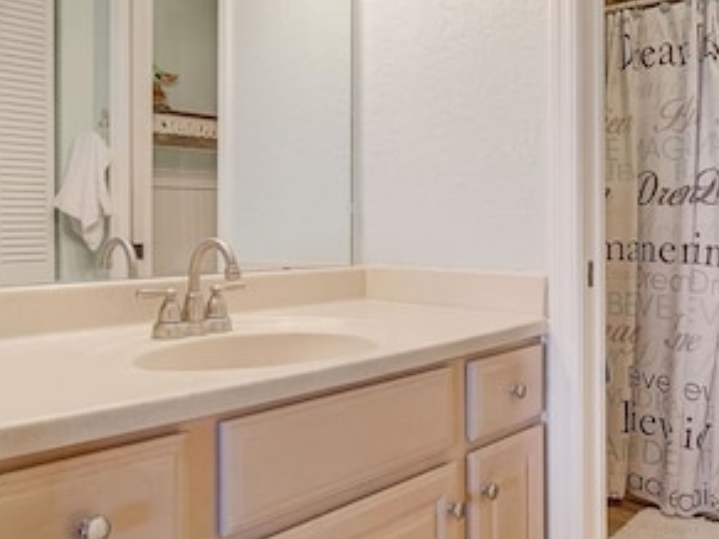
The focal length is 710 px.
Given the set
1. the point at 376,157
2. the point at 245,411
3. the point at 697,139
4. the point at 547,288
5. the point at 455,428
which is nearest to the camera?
the point at 245,411

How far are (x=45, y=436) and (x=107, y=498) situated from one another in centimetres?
10

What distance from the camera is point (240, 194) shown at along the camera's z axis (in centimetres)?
174

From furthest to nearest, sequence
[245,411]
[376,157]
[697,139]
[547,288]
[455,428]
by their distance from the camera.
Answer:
[697,139], [376,157], [547,288], [455,428], [245,411]

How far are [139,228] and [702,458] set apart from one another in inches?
80.0

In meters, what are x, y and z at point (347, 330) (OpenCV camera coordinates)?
(-0.02, 0.12, 1.43)

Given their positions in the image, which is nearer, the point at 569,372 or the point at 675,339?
the point at 569,372

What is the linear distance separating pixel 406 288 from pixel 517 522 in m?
0.60

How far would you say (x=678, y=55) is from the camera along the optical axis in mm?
2389

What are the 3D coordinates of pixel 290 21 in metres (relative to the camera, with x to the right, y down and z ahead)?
(-0.17, -0.64, 1.80)

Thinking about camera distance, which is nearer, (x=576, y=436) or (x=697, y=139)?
(x=576, y=436)

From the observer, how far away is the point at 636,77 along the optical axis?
2492mm

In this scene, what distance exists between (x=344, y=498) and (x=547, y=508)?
622mm

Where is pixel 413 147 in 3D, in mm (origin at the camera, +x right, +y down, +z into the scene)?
(139, -304, 1719)

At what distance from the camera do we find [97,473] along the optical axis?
2.62ft

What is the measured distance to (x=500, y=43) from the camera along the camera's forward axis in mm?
1527

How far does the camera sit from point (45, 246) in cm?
139

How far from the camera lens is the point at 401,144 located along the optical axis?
5.73ft

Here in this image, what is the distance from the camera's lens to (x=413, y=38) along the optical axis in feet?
5.61

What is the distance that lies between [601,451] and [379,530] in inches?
25.3

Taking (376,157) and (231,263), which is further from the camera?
(376,157)

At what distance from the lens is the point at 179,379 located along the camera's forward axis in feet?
3.12

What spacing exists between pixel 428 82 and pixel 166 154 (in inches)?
24.8
